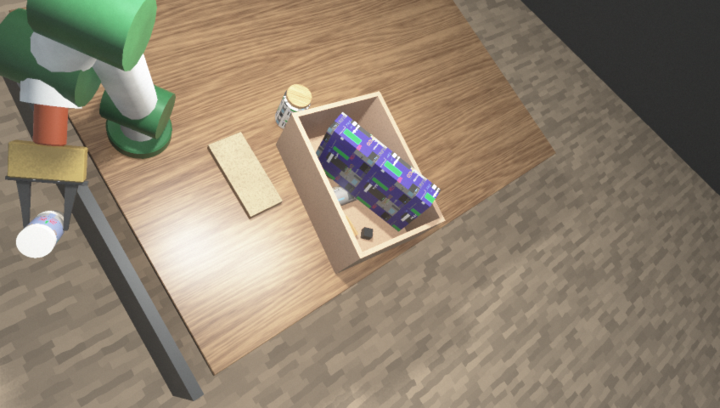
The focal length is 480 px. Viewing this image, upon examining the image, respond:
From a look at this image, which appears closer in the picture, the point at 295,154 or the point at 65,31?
the point at 65,31

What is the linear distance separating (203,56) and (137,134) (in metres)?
0.33

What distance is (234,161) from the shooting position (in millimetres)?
1213

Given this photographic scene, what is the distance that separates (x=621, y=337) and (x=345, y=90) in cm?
203.5

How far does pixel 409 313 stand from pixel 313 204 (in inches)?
41.51

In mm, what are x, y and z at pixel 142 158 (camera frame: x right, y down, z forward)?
(-516, -108, 1147)

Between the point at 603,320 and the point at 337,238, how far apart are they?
1.94 m

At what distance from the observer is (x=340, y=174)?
1220 mm

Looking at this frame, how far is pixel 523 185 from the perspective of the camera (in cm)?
260.1

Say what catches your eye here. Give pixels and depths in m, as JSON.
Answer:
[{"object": "jar", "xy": [293, 103], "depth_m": 1.209}, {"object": "bottle", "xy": [41, 234], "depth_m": 0.736}, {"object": "box", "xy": [244, 174], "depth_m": 1.212}]

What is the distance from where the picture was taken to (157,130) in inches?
41.26

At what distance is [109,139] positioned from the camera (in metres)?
1.12

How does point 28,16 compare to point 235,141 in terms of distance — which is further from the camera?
point 235,141

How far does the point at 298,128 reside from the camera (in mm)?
1146

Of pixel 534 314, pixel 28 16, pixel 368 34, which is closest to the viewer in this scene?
pixel 28 16

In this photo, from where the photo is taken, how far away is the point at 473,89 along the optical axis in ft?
5.42

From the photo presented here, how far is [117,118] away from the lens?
102.4cm

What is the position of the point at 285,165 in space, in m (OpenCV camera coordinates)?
(-0.197, -0.102, 1.285)
